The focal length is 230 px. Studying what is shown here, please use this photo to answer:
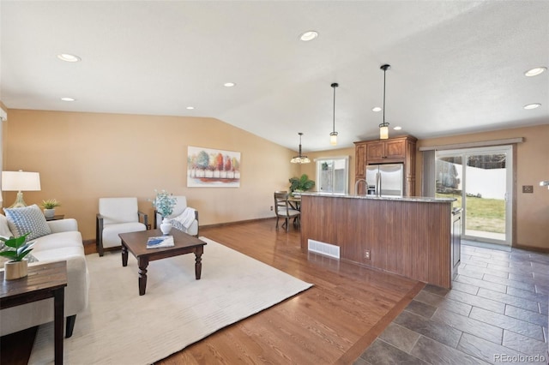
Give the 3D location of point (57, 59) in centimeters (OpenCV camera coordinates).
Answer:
(-228, -129, 241)

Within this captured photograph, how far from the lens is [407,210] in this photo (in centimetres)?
300

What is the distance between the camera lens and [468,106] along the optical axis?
3785 mm

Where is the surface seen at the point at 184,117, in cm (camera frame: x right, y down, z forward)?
(-214, -153, 544)

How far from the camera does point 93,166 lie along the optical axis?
4.41m

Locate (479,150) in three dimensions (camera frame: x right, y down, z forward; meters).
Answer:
(4.27, -0.67, 4.78)

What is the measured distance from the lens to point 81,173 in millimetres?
4293

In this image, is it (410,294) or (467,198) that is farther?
(467,198)

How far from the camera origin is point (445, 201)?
8.87 feet

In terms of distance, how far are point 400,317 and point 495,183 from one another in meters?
4.41

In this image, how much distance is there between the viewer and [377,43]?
2518 mm

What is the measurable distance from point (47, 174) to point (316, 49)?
486 cm

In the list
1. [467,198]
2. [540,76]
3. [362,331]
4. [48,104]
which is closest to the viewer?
[362,331]

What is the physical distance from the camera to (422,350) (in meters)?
1.68

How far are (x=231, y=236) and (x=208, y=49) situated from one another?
3697mm

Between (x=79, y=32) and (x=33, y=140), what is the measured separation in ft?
10.1

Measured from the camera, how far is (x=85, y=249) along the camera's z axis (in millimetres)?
3977

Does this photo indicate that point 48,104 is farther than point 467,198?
No

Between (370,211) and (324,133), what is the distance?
316cm

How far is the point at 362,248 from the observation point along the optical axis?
3.43 m

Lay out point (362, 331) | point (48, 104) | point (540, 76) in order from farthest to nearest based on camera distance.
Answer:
point (48, 104) → point (540, 76) → point (362, 331)

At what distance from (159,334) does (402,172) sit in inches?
207
